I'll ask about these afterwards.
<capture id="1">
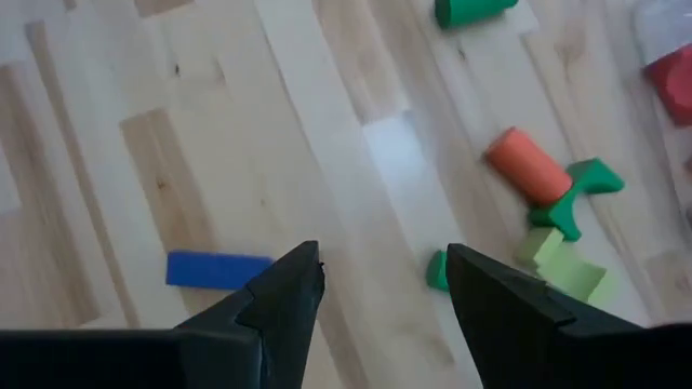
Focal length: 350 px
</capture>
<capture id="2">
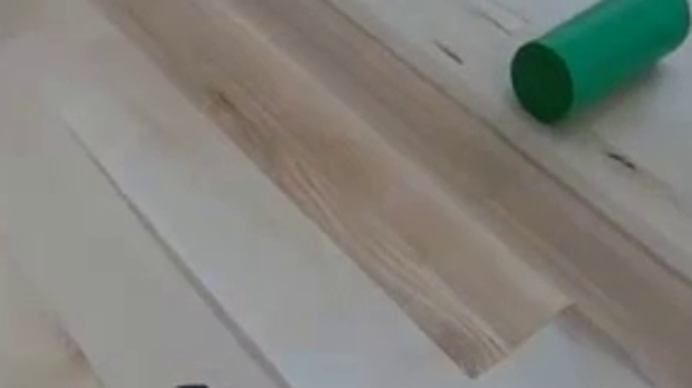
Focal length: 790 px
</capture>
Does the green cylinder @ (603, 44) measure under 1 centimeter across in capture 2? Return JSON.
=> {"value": false}
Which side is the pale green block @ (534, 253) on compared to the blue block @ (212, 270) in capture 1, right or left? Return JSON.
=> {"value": "right"}
